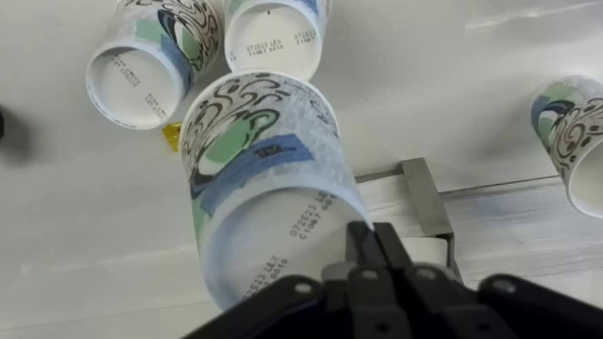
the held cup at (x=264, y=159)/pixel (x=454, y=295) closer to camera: pixel (x=454, y=295)
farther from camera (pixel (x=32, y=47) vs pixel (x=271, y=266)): pixel (x=32, y=47)
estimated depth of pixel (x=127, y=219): 0.523 m
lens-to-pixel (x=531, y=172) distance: 0.501 m
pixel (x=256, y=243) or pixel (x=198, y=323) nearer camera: pixel (x=256, y=243)
